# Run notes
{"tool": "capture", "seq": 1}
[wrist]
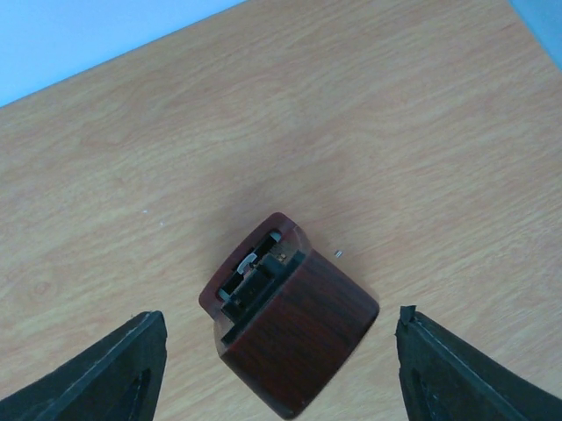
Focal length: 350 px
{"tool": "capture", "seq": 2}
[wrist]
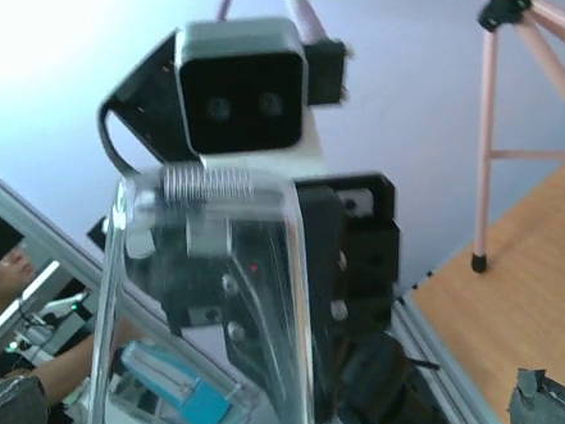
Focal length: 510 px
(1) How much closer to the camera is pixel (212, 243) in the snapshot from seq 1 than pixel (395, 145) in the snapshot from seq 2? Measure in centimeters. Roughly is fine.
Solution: 45 cm
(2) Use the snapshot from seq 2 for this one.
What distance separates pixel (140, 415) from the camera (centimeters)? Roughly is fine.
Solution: 84 cm
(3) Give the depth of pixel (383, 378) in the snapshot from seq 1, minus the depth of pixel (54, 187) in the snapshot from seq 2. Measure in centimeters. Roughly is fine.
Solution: -49 cm
